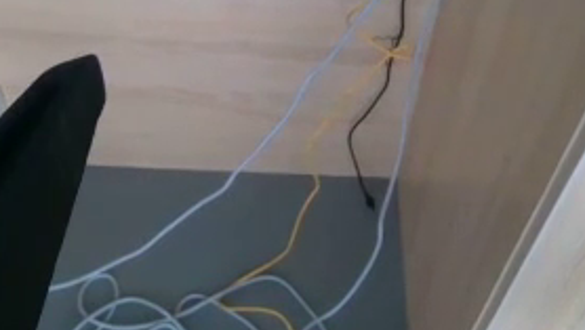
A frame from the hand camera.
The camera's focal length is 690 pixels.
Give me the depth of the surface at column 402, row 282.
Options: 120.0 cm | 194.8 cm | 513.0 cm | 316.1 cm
120.0 cm
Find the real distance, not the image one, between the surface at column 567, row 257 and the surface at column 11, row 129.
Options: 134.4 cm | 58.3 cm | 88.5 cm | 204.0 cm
58.3 cm
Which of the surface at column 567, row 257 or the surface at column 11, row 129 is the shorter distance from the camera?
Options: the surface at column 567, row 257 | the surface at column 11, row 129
the surface at column 11, row 129
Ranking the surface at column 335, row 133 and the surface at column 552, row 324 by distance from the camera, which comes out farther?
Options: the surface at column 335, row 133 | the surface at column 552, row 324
the surface at column 335, row 133
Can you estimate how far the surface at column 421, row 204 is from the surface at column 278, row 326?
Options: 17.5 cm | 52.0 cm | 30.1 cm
30.1 cm
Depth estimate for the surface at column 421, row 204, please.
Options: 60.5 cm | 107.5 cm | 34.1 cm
107.5 cm
